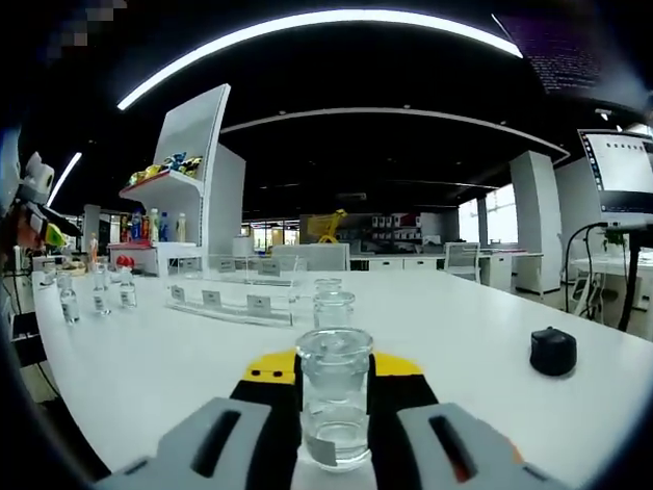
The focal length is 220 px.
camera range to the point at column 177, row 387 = 150 millimeters.
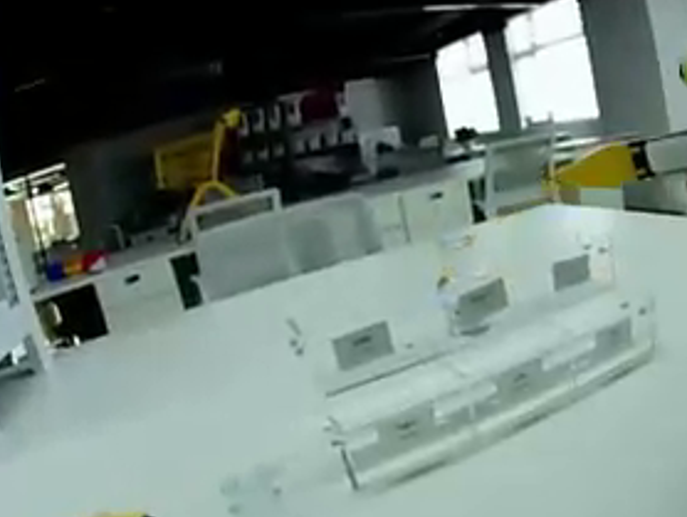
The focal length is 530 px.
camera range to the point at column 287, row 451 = 482 millimeters.
